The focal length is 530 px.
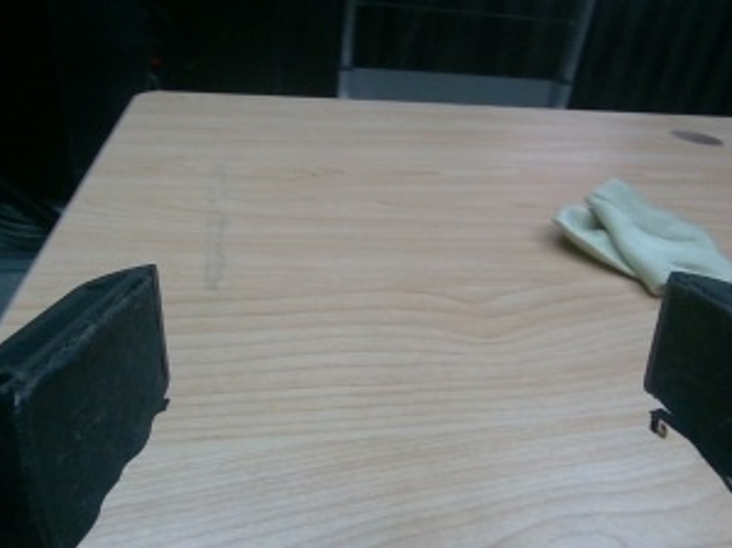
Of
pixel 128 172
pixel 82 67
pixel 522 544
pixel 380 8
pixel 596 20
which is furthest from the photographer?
pixel 596 20

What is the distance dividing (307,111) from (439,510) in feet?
1.36

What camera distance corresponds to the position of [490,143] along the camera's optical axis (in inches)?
18.38

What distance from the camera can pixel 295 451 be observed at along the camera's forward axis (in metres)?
0.17

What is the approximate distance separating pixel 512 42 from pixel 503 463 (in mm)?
1821

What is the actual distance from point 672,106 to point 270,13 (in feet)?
4.75

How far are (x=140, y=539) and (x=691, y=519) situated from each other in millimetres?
161

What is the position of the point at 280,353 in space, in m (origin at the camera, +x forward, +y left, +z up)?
(0.207, 0.034, -0.031)

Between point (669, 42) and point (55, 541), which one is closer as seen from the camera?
point (55, 541)

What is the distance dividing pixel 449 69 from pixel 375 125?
1400mm

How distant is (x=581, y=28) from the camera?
5.697ft

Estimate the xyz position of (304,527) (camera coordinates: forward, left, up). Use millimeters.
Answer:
(147, 17, -71)

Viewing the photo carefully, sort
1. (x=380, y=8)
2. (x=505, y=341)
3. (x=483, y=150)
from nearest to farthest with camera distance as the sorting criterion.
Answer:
(x=505, y=341)
(x=483, y=150)
(x=380, y=8)

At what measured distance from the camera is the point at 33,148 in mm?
1261

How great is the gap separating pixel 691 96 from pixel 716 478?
7.022 ft

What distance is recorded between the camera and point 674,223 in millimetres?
310

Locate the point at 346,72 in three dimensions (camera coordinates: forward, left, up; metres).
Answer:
(1.620, 0.060, 0.616)

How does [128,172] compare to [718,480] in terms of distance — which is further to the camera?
[128,172]

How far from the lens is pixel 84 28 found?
88.1cm

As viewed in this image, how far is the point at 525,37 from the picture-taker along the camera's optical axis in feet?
5.71

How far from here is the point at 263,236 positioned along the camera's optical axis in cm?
28.5

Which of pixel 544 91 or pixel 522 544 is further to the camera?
pixel 544 91

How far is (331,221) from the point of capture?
12.12 inches
